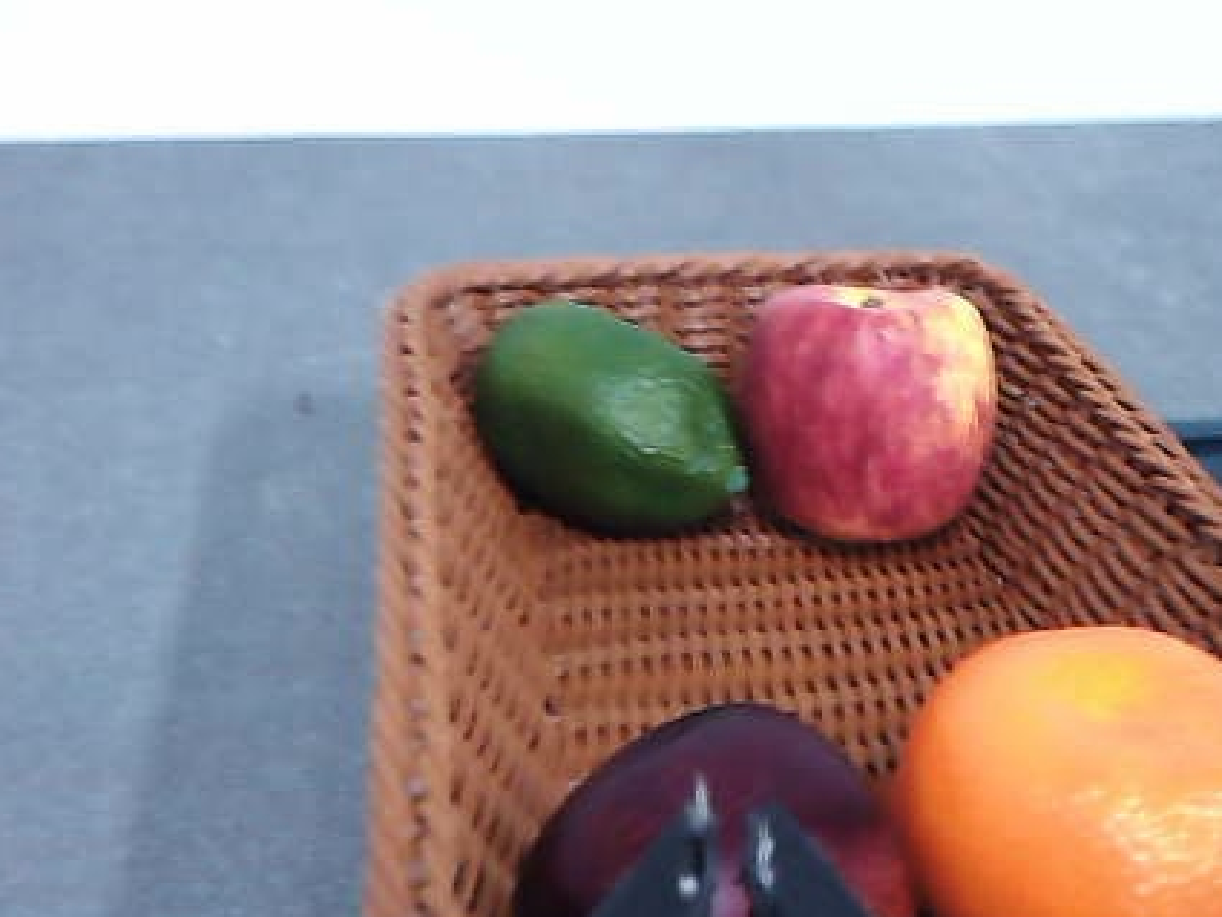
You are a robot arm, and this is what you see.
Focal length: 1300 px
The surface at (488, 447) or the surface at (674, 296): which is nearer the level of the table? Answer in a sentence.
It's the surface at (488, 447).
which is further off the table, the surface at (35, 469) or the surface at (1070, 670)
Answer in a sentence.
It's the surface at (1070, 670).
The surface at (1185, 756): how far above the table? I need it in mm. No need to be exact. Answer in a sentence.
Its height is 72 millimetres.
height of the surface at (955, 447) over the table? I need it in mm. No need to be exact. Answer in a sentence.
Its height is 53 millimetres.
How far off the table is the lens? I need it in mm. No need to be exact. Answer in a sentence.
The camera is at 227 millimetres.
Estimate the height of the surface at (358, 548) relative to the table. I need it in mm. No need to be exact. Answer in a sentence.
It's 0 millimetres up.
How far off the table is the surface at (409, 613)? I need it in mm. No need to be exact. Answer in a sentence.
It's 62 millimetres up.
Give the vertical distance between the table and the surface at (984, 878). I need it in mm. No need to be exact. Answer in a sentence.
It's 52 millimetres up.
